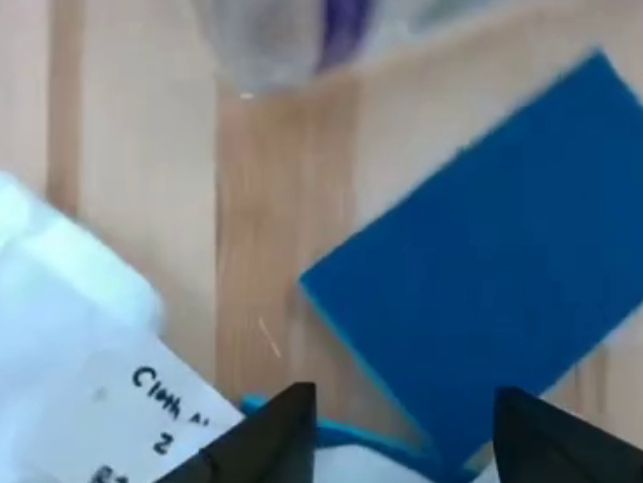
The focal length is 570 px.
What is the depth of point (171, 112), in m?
0.154
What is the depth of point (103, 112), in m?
0.151
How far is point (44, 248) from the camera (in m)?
0.135
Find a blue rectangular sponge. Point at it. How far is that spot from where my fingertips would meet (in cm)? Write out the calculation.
Where the fingertips would meet: pixel (407, 408), depth: about 10.9 cm
Blue rectangular sponge: pixel (481, 285), depth: about 14.8 cm
Ahead = object depth - fingertip depth = 14.8 - 10.9 = 3.9 cm
Right of the fingertips: about 2.3 cm
Down from the fingertips: about -2.5 cm
Distance = sqrt(ahead^2 + right^2 + down^2) = sqrt(3.9^2 + 2.3^2 + (-2.5)^2) = 5.2 cm
